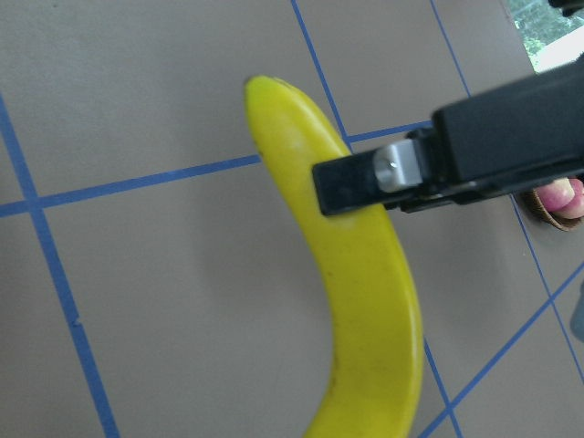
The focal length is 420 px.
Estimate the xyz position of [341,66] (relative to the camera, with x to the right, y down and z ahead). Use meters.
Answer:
(0.074, -0.232, 0.634)

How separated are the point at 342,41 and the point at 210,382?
52.1 cm

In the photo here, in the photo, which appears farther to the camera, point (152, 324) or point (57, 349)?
point (152, 324)

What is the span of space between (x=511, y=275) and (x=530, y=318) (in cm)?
8.9

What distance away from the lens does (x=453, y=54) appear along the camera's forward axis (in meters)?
0.86

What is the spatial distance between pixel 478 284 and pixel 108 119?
1.978 feet

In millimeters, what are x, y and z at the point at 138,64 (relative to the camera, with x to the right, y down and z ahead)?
(-159, -162, 437)

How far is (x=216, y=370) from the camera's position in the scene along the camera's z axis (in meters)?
0.40

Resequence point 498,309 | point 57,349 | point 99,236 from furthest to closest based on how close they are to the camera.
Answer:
point 498,309 → point 99,236 → point 57,349

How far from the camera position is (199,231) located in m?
0.43

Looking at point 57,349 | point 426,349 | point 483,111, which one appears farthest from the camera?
point 426,349

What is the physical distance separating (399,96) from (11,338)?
2.045 feet

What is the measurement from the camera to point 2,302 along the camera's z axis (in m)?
0.32

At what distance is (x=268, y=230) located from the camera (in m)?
0.48

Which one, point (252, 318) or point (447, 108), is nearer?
point (447, 108)

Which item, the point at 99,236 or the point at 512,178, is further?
the point at 99,236

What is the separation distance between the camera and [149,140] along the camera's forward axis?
42.4 cm

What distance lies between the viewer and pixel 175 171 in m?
0.43

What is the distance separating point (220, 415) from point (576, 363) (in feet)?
2.53

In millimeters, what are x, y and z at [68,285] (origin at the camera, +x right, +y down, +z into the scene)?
(-184, 53, 349)

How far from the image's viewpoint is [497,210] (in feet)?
2.63

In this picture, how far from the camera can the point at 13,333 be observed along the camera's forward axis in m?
0.32

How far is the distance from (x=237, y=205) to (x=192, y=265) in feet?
0.29
